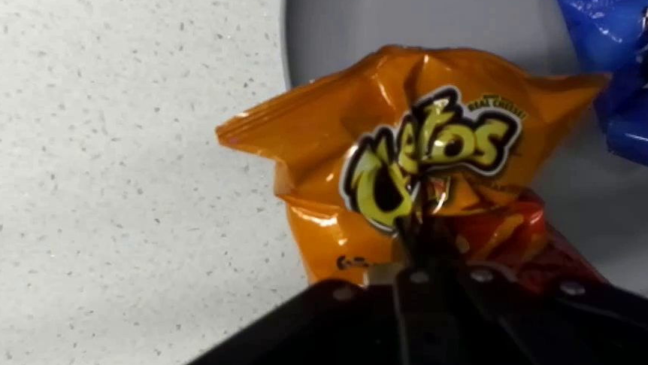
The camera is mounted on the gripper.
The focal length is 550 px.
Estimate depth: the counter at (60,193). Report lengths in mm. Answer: roughly 265 millimetres
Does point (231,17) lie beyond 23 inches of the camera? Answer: no
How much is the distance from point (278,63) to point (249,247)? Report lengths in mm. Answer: roughly 92 millimetres
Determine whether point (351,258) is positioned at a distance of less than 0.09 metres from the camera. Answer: no
